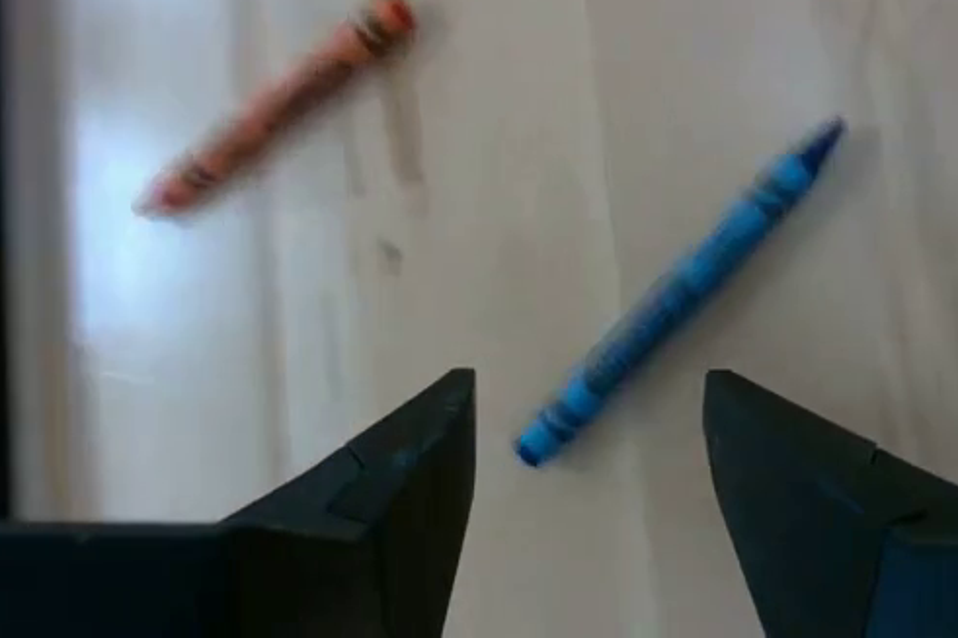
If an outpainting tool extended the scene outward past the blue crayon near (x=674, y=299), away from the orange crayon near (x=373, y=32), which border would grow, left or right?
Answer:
right
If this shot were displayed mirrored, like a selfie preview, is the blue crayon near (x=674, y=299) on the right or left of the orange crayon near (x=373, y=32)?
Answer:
left
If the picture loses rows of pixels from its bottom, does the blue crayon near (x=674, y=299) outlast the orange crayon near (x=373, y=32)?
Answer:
no
